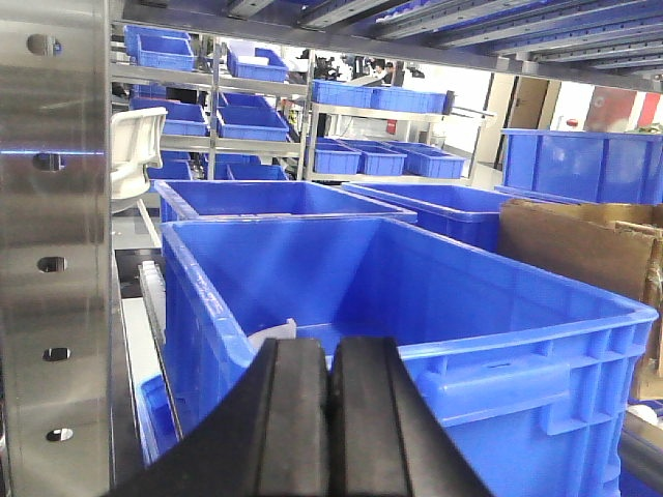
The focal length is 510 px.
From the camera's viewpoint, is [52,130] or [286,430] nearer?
[286,430]

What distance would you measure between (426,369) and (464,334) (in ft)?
0.912

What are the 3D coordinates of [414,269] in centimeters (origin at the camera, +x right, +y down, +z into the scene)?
(12.5, 5.7, 66.4)

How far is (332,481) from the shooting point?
7.6 cm

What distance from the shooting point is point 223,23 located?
3.329 ft

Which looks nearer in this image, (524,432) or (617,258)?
(524,432)

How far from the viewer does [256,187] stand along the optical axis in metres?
1.148

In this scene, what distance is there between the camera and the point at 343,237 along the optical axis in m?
0.729

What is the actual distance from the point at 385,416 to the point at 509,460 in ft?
1.072

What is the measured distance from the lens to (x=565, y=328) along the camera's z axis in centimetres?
35.0

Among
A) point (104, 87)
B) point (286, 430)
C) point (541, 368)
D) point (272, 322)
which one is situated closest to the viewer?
point (286, 430)

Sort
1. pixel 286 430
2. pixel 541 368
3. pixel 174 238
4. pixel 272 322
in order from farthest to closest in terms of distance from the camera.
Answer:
1. pixel 272 322
2. pixel 174 238
3. pixel 541 368
4. pixel 286 430

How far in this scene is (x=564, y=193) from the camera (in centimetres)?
124.4

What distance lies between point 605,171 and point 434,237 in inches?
28.16

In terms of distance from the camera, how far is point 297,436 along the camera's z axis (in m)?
0.081

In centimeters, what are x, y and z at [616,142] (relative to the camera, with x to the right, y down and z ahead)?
(63.9, -17.9, 110.5)

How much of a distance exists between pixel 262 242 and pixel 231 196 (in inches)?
18.57

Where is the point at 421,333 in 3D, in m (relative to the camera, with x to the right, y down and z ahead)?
(0.130, 0.138, 0.651)

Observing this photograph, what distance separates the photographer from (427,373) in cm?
31.3

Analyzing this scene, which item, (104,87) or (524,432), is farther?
(524,432)

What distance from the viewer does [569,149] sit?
4.014 ft

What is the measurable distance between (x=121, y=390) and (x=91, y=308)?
445mm

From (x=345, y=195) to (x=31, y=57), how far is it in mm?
812
